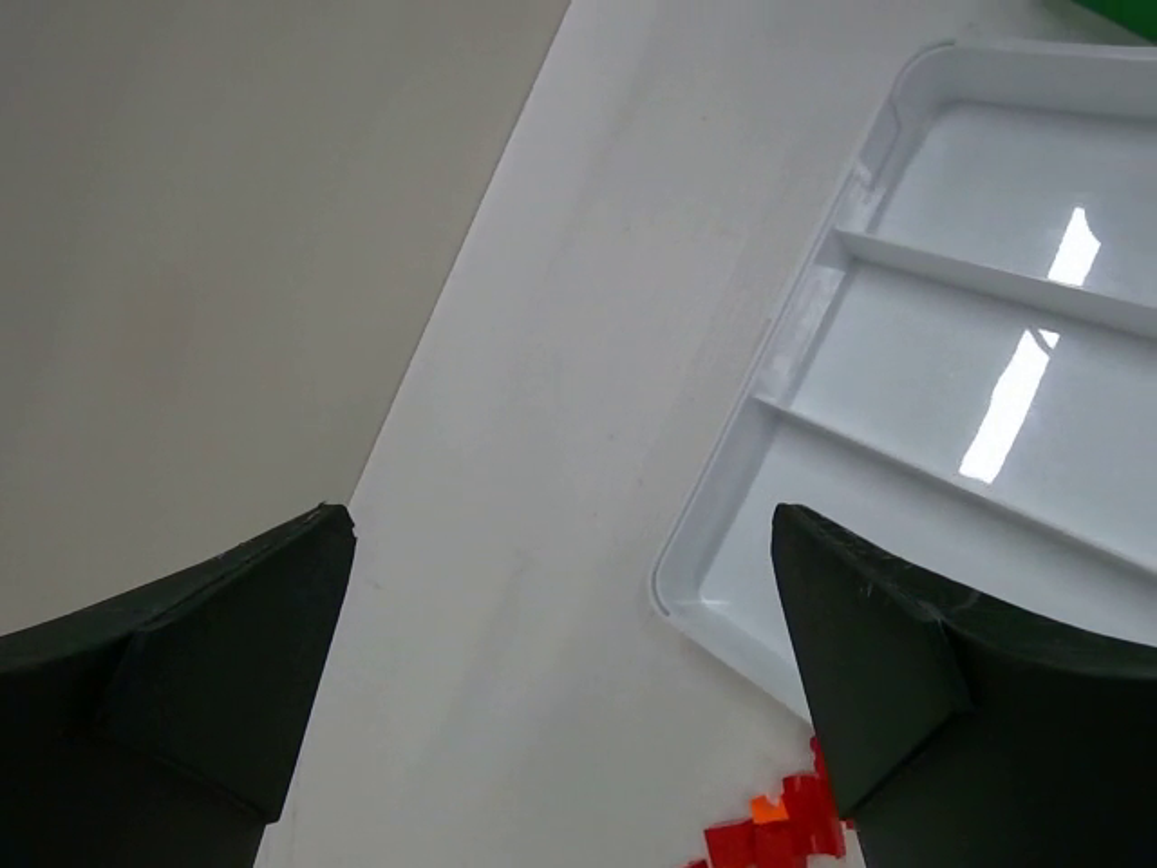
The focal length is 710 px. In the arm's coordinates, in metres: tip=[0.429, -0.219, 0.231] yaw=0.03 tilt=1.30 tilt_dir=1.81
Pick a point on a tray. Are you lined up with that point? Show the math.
Tray: at (950, 389)
Going straight down, the gripper lands at: (858, 603)
Error right in the picture ≈ 0.052 m
Error up in the picture ≈ 0.083 m
Picture right, in the arm's axes = (cos(yaw), sin(yaw)) = (cos(0.03), sin(0.03)) = (1.000, 0.030)
Picture up, in the arm's axes = (-sin(yaw), cos(yaw)) = (-0.030, 1.000)
Move = error right * picture right + error up * picture up = 0.052 * (1.000, 0.030) + 0.083 * (-0.030, 1.000) = (0.050, 0.085) m
Target = tip + move = (0.429, -0.219) + (0.050, 0.085) = (0.479, -0.134) m
Distance to move = sqrt(0.050^2 + 0.085^2) = 0.099 m
Lined up (within 0.02 m)? 0.099 >= 0.02, so no
